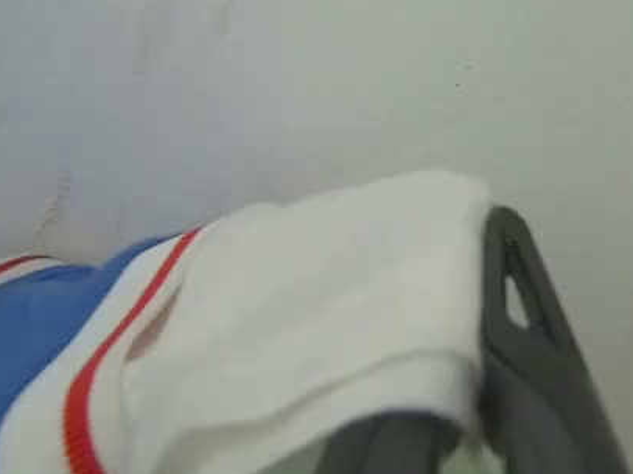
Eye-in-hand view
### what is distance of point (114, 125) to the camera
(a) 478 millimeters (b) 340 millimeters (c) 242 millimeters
(c) 242 millimeters

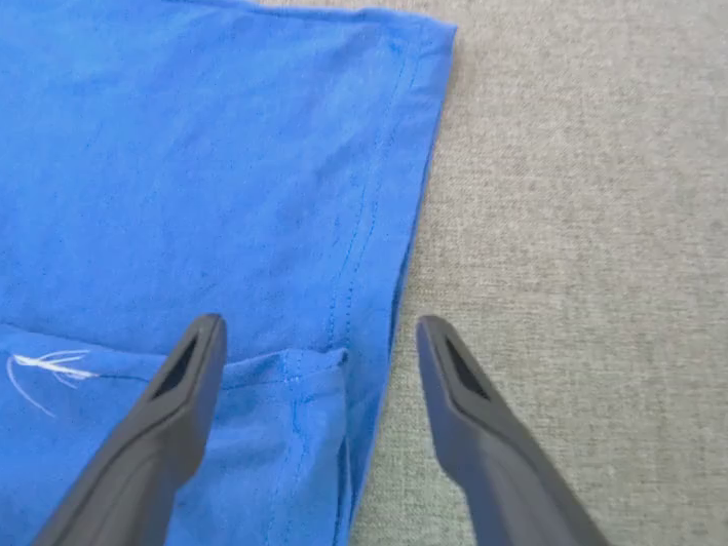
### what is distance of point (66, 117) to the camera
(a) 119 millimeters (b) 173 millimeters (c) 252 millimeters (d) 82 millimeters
(b) 173 millimeters

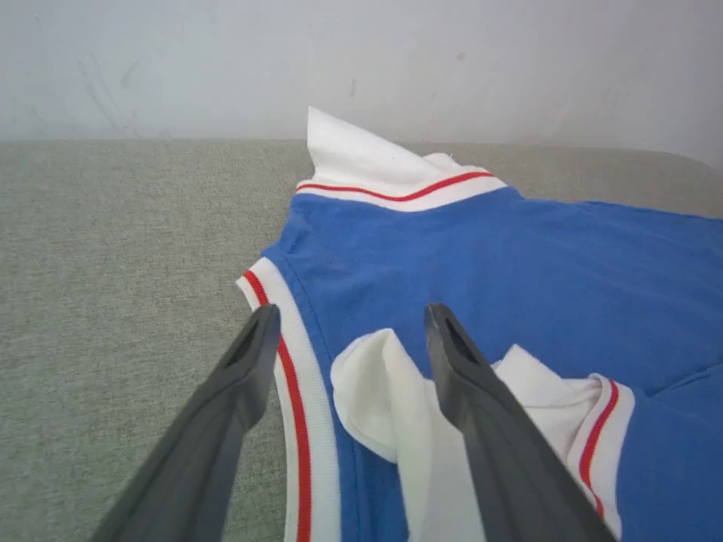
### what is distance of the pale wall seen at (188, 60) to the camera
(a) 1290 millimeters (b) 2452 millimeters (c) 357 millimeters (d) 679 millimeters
(c) 357 millimeters

